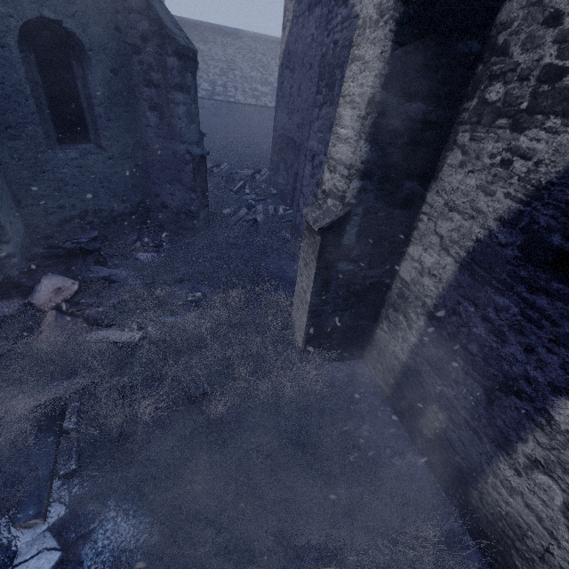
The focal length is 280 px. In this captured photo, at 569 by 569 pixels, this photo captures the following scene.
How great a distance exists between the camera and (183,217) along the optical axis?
7.07 m

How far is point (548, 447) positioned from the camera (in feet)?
7.13

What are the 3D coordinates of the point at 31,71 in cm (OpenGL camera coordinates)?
(-411, 346, -462)

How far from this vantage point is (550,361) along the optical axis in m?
2.14

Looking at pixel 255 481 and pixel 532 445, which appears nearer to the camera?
pixel 532 445

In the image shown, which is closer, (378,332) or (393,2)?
(393,2)

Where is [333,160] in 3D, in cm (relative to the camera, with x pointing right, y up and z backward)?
(55, 138, -317)

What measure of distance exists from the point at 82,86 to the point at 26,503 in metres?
6.40

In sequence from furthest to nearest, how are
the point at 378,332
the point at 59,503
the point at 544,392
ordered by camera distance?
the point at 378,332 > the point at 59,503 > the point at 544,392

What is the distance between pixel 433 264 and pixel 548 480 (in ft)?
6.67

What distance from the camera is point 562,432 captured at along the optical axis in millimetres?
2084

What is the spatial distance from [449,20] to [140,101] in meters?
5.79

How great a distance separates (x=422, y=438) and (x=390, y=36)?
4139 millimetres

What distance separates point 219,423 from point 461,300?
2.92 m

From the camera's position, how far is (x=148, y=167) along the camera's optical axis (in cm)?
659

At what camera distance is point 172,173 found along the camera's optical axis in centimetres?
654

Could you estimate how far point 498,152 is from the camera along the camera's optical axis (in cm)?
246

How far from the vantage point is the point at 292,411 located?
3479 mm

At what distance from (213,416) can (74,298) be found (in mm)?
2997

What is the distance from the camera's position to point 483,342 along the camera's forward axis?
8.70 ft

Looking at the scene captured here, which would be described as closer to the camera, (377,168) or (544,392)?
(544,392)

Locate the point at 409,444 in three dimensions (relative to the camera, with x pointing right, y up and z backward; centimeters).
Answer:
(158, -202, -359)

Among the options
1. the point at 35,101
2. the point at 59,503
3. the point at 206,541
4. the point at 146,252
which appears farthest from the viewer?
the point at 146,252
